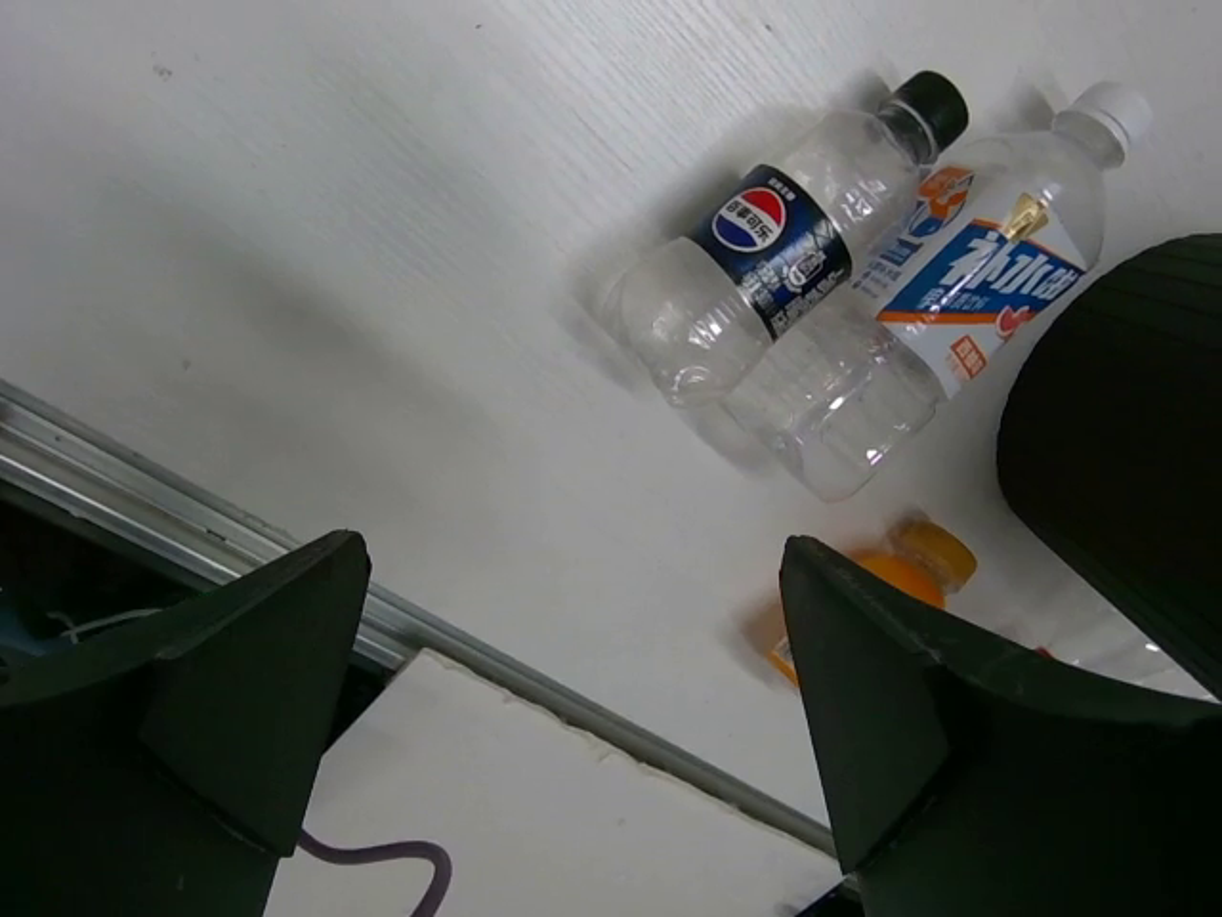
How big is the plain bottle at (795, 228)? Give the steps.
True size ≈ 15.4 cm
Edges: (643, 362), (955, 89)
Apparent size = sqrt((955 - 643)^2 + (362 - 89)^2) = 415 px
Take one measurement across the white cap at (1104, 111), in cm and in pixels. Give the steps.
True size ≈ 2.8 cm
Edges: (1081, 94), (1139, 137)
Apparent size = sqrt((1139 - 1081)^2 + (137 - 94)^2) = 72 px
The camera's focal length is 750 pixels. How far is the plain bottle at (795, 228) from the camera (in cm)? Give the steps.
Depth = focal length * true size / apparent size = 750 * 15.4 / 415 = 27.8 cm
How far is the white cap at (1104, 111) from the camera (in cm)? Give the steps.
Depth = focal length * true size / apparent size = 750 * 2.8 / 72 = 29.2 cm
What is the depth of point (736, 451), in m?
0.37
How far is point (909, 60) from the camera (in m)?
0.30
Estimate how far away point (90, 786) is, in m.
0.07
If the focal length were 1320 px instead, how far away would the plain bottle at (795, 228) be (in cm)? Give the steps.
Depth = focal length * true size / apparent size = 1320 * 15.4 / 415 = 49.0 cm
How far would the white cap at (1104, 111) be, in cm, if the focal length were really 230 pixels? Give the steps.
Depth = focal length * true size / apparent size = 230 * 2.8 / 72 = 8.9 cm
